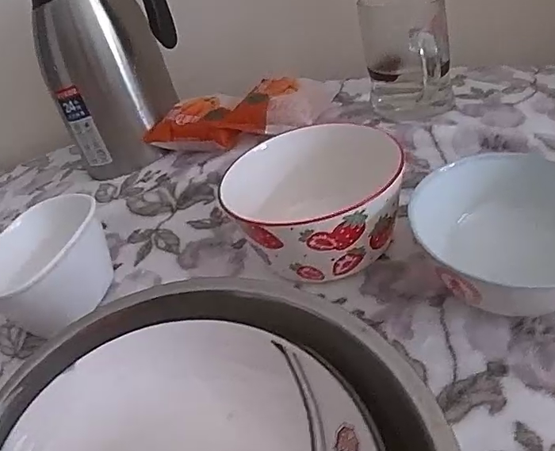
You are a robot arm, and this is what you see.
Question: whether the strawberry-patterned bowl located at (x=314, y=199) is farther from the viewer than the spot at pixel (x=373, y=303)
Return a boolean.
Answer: true

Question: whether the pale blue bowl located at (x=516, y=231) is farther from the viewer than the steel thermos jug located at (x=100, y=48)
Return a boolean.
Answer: false

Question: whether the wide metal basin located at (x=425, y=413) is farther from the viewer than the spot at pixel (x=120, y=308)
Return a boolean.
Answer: false

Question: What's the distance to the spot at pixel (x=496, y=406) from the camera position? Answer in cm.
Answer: around 20.0 centimeters

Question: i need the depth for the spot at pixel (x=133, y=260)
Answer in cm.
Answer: around 37.6 centimeters

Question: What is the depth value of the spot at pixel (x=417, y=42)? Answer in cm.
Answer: around 38.7 centimeters

